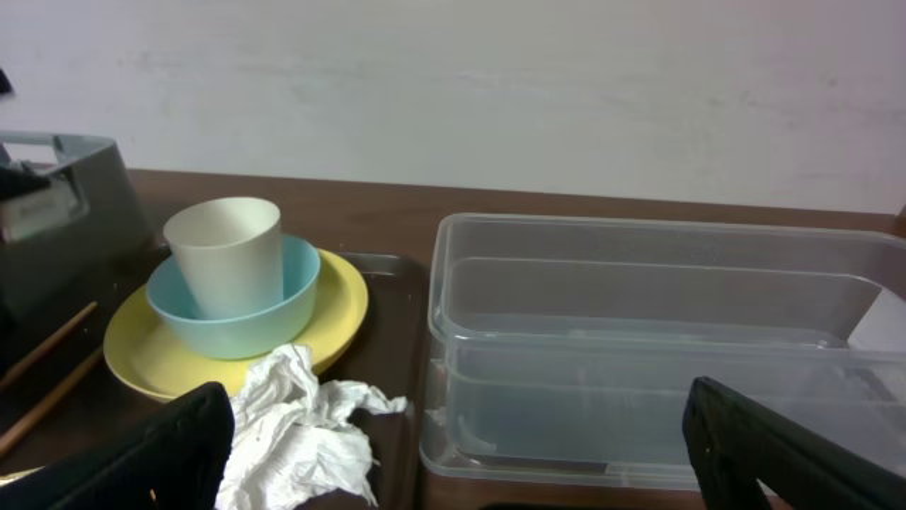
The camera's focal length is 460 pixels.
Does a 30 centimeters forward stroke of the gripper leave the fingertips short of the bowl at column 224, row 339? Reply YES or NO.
NO
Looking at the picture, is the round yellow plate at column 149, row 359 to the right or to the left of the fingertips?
Left
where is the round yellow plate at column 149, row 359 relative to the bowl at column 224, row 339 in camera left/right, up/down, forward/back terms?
Left: 6.0 centimeters, down: 1.7 centimeters, forward: 1.6 centimeters
